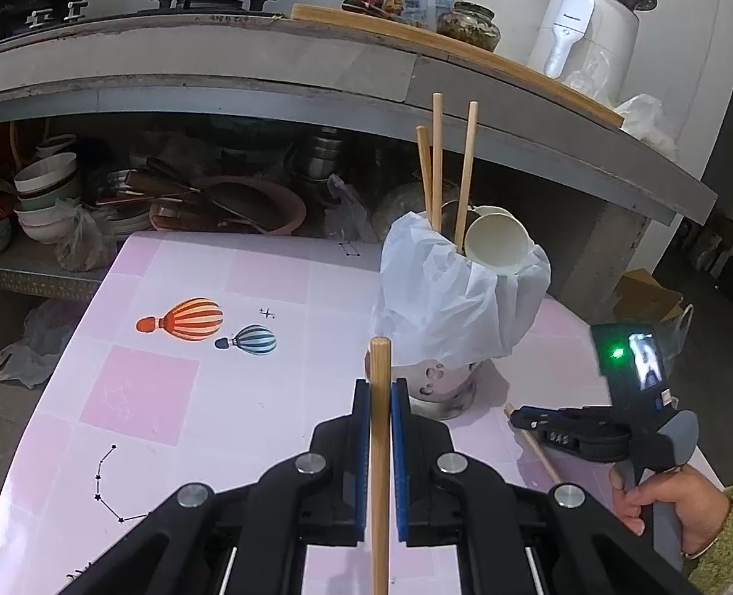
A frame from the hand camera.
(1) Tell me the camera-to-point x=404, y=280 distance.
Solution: 28.0 cm
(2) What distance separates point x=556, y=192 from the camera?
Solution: 63.5 cm
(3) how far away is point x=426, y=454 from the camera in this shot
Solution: 8.4 cm
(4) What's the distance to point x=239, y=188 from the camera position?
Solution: 65.7 cm
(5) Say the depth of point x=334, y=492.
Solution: 7.4 cm
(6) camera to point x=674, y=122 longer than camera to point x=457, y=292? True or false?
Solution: true
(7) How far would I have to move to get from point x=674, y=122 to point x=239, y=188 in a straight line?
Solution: 139.8 cm
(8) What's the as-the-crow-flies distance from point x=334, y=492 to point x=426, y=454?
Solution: 2.4 cm
